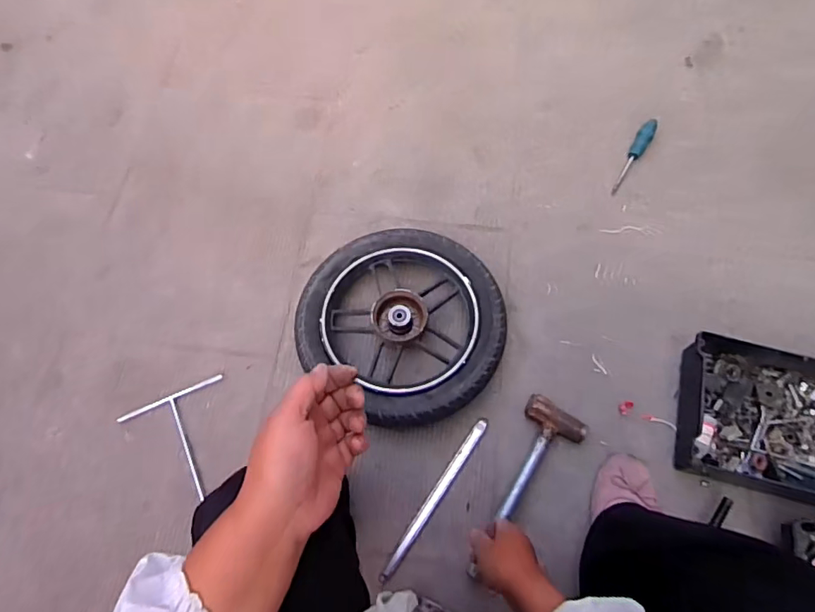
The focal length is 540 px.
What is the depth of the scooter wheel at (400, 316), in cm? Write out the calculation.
Endpoints: (293, 328), (506, 328)
Physical span ≈ 36.4 cm
Apparent span = 506 − 293 = 213 px
Depth = focal length × physical span / apparent span = 540 × 36.4 / 213 = 92.3 cm
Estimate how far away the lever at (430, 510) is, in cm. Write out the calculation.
Endpoints: (486, 419), (380, 583)
Physical span ≈ 30.6 cm
Apparent span = √((486 − 380)² + (583 − 419)²) = 195 px
Depth = focal length × physical span / apparent span = 540 × 30.6 / 195 = 84.7 cm
